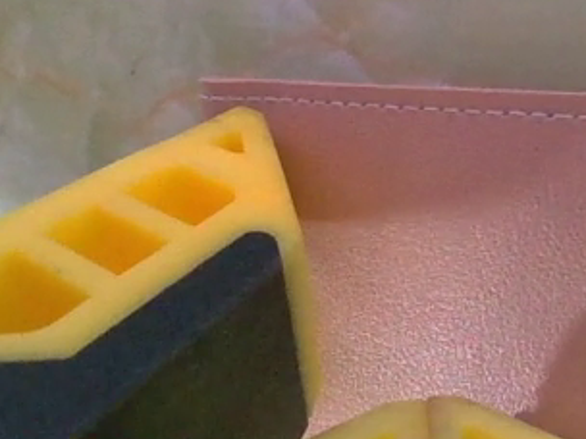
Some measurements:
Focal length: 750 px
measured depth of the point at [571, 45] - 4 inches
distance from the point at [16, 56] to the point at [216, 122] - 3 inches
distance from camera to the point at [440, 233] - 4 inches
camera range to the point at [523, 189] - 4 inches
the point at [216, 122] observed depth - 4 inches
the point at [428, 255] vs the point at [16, 56] farther - the point at [16, 56]
the point at [542, 37] range from camera - 4 inches
